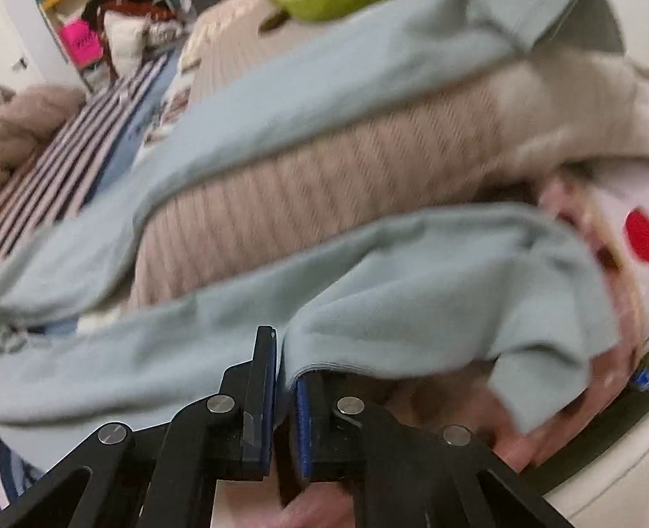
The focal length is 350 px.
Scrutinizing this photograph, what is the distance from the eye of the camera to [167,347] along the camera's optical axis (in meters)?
0.201

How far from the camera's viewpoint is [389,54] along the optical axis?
6.52 inches

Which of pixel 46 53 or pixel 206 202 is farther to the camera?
pixel 46 53

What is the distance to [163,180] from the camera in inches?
8.04

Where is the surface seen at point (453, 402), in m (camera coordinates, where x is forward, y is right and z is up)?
(0.147, 0.063, -0.065)

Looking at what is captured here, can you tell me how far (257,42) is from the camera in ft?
1.353

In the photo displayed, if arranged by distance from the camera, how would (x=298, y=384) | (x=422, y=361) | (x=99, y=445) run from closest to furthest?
(x=99, y=445)
(x=298, y=384)
(x=422, y=361)

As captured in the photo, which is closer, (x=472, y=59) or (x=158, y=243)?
(x=472, y=59)

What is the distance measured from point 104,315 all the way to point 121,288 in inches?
1.20

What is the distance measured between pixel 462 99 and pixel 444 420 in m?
0.160

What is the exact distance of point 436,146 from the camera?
170 mm

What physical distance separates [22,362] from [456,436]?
0.374m

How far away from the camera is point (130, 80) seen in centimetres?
92.9

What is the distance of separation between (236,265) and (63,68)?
3288 millimetres

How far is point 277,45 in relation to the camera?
0.370 meters

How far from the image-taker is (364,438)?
0.071m

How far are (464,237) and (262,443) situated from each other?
136 mm

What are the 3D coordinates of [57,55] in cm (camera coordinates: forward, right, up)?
(189.9, -223.3, 179.9)

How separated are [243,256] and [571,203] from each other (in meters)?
0.207

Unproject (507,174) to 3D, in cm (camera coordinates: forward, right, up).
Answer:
(18.2, 11.1, 5.1)

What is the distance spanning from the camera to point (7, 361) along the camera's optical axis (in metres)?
0.243

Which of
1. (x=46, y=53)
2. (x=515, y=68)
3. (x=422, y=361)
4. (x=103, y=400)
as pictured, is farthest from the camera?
(x=46, y=53)

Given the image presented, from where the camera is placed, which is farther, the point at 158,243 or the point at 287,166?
the point at 158,243
